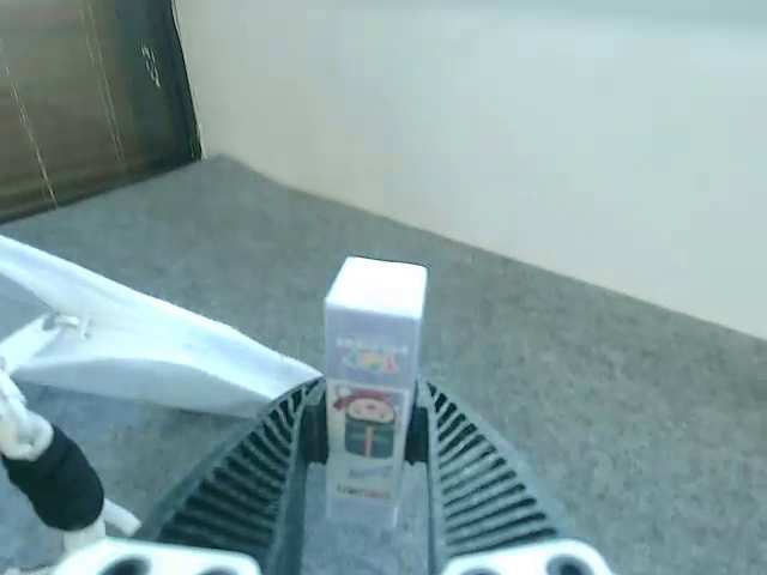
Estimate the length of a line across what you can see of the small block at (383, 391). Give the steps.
True span ≈ 1.9 cm
Endpoints: (326, 386), (415, 394)
Span in the image = √((415 − 326)² + (394 − 386)²) = 89 px
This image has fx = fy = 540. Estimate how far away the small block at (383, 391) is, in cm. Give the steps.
Distance = focal length × true span ÷ span in the image = 540 × 1.9 ÷ 89 = 11.5 cm
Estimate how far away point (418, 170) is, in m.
0.521
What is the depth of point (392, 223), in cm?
56.1
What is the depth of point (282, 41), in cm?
54.9
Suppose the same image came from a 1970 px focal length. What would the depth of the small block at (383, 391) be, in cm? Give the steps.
Distance = focal length × true span ÷ span in the image = 1970 × 1.9 ÷ 89 = 42.1 cm
